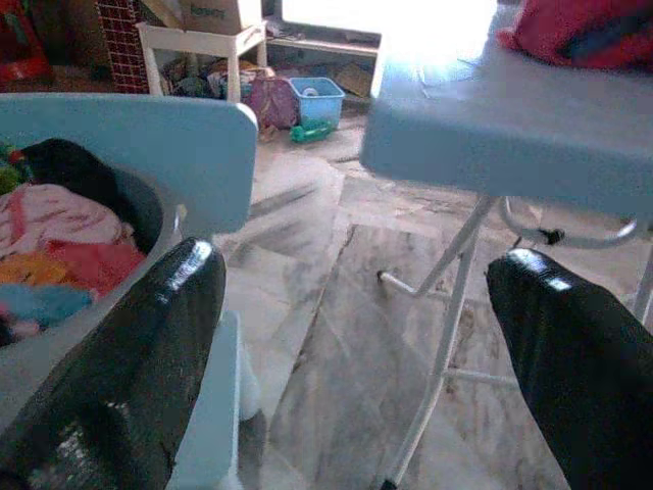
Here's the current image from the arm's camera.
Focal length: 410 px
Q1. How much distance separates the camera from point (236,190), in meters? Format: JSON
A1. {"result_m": 0.573}

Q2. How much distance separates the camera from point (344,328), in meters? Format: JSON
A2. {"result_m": 1.090}

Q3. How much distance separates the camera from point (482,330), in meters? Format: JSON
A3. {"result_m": 1.118}

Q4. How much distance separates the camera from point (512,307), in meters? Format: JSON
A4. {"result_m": 0.093}

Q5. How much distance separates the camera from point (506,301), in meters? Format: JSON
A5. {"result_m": 0.096}

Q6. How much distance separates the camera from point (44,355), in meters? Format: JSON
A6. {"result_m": 0.284}

